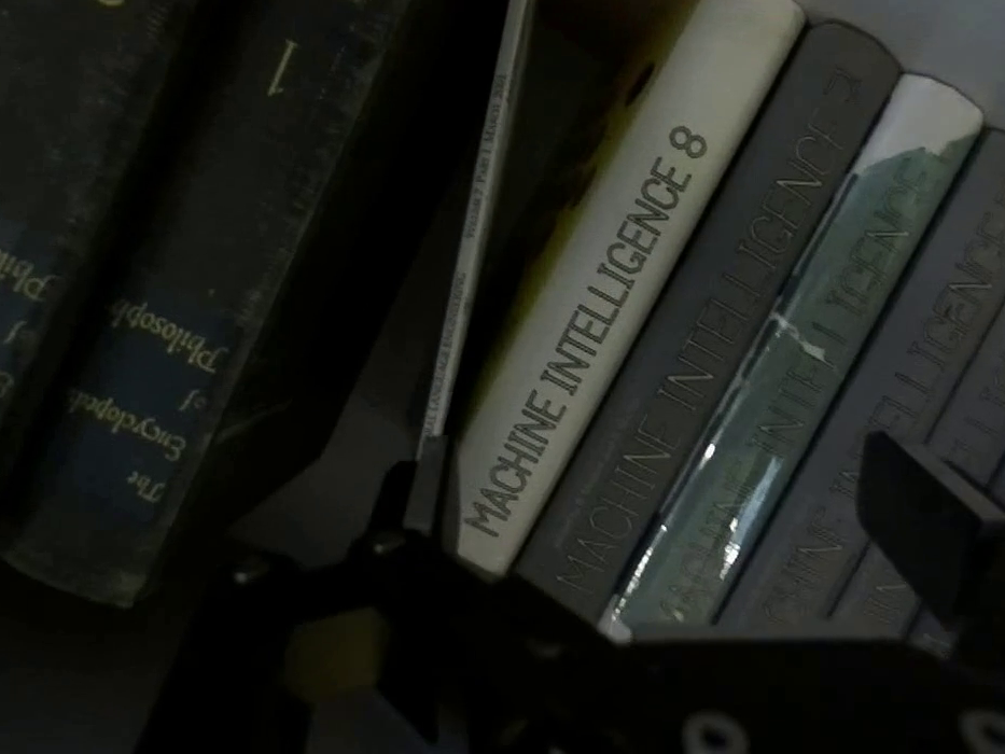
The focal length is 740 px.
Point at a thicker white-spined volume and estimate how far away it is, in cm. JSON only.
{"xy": [634, 269], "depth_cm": 28.7}
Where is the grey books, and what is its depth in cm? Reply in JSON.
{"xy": [916, 333], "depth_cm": 29.1}
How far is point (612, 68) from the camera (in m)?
0.39
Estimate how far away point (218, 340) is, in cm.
20.6
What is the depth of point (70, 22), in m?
0.18
